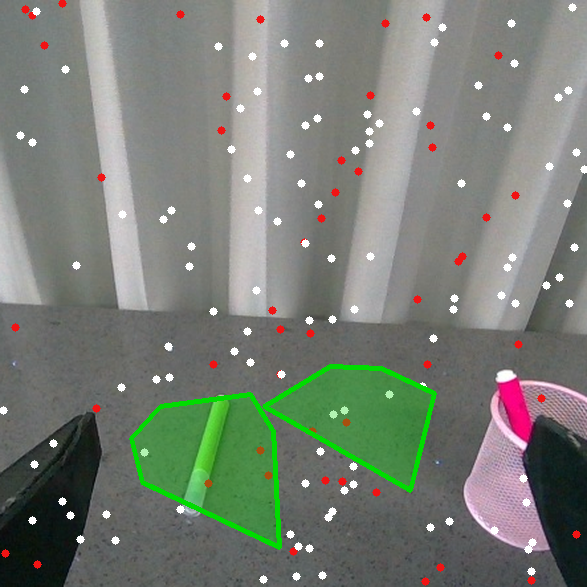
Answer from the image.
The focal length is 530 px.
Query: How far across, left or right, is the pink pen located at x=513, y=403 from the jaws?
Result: Right by 6.6 inches.
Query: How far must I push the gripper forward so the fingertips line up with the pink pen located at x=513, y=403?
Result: Approx. 8.2 inches.
